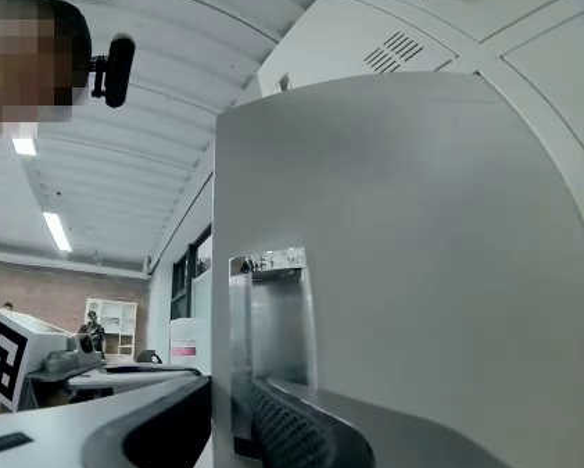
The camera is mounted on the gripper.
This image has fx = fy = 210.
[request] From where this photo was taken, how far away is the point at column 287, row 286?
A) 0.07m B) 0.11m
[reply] B)
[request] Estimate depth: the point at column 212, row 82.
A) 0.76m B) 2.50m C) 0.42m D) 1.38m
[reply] D)
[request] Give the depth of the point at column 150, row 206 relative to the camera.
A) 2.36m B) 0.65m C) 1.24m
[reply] A)
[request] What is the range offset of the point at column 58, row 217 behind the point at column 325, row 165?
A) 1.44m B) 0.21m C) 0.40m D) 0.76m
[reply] A)
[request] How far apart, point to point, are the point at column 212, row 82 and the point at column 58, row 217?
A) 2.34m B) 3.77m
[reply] A)
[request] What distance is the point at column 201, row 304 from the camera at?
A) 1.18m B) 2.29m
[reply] B)
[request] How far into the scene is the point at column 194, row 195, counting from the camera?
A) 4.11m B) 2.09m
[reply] B)
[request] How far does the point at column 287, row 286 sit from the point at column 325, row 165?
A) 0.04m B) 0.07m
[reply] B)
